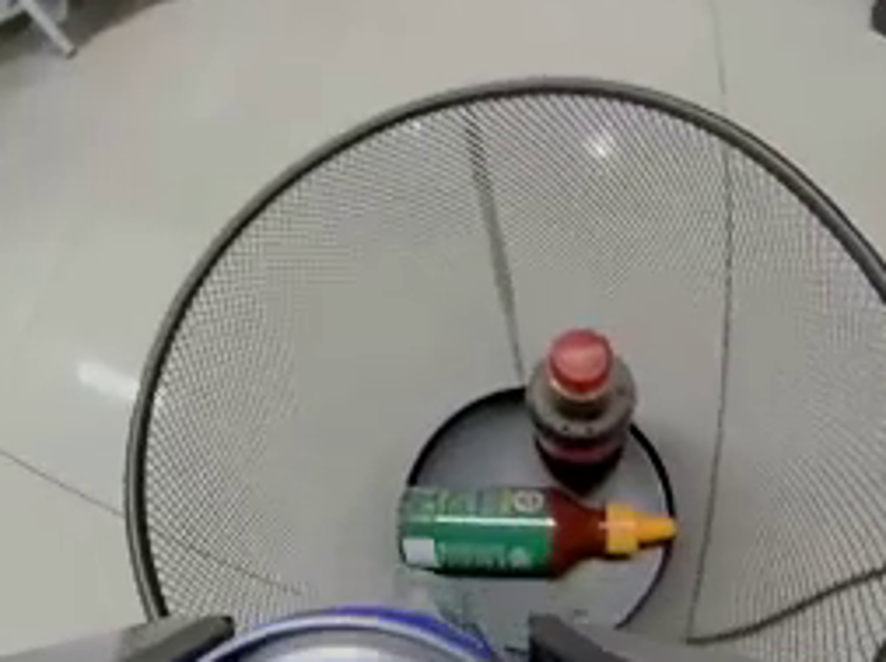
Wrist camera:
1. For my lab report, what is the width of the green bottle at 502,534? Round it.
Close to 6 centimetres.
